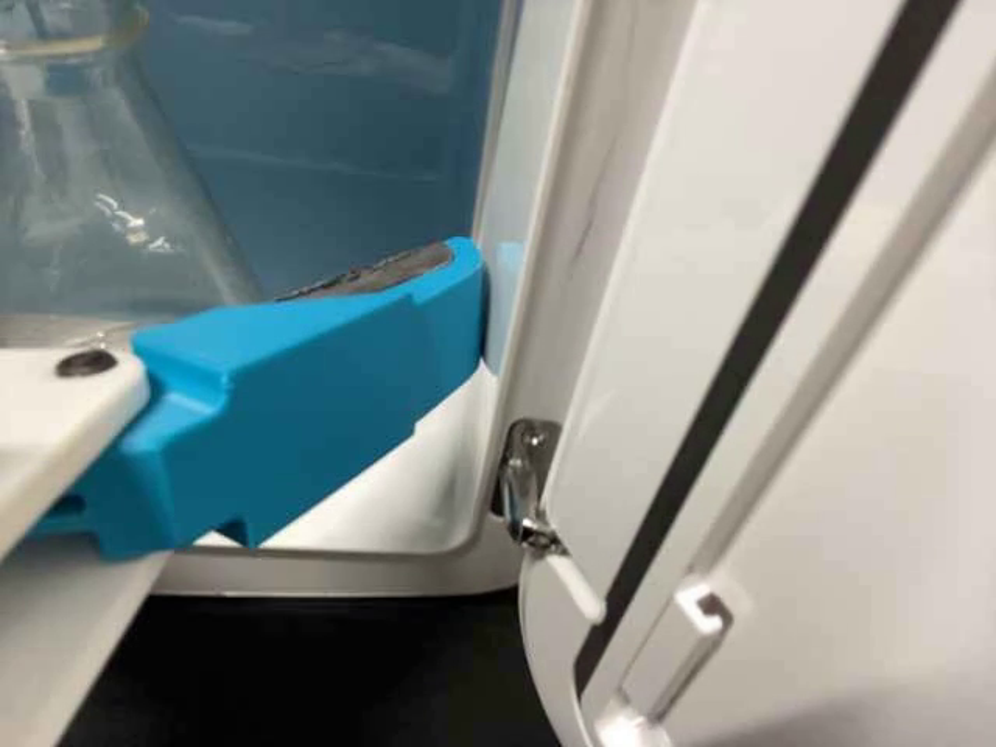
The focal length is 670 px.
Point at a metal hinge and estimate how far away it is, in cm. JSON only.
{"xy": [531, 442], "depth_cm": 15.0}
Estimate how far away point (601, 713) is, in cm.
14.2
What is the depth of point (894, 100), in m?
0.067
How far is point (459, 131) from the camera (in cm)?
30.9
